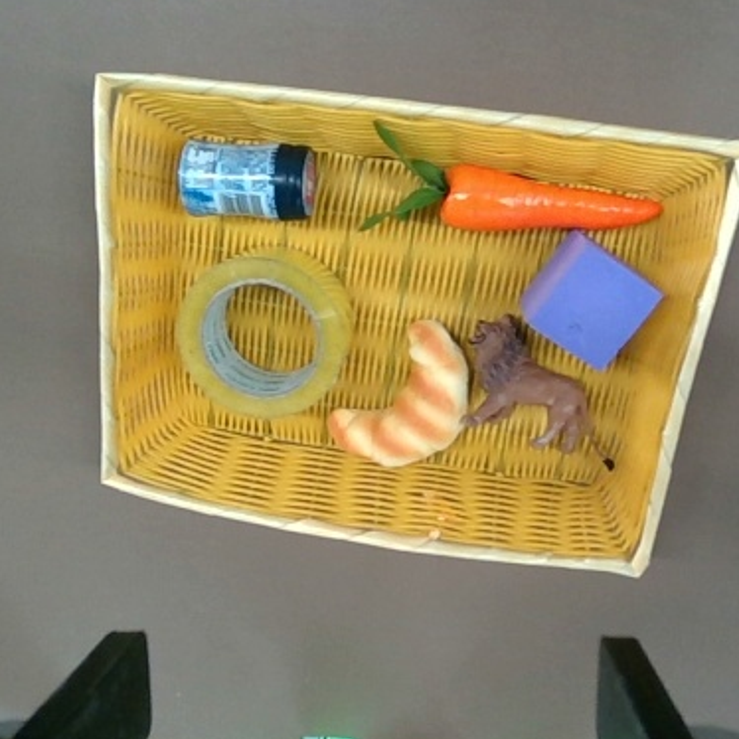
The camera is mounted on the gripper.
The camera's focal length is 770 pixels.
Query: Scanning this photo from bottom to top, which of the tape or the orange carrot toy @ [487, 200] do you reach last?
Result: the orange carrot toy
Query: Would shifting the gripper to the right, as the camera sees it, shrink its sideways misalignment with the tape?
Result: no
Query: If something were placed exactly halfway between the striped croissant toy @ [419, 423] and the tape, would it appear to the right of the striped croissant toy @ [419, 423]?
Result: no
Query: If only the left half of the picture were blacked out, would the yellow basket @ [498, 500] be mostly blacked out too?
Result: no
